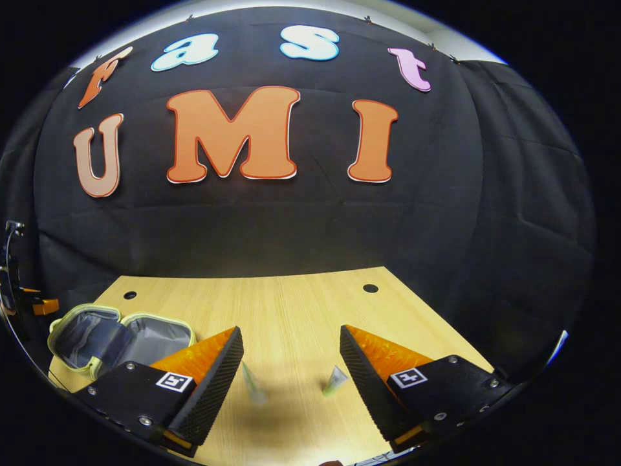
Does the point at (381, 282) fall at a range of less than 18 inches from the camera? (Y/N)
N.
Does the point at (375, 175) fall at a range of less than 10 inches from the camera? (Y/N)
N.
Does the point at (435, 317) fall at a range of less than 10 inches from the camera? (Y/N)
N.
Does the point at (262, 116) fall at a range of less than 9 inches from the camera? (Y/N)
N.
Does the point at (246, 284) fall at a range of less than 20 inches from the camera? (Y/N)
N.
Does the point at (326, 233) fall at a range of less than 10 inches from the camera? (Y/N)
N.
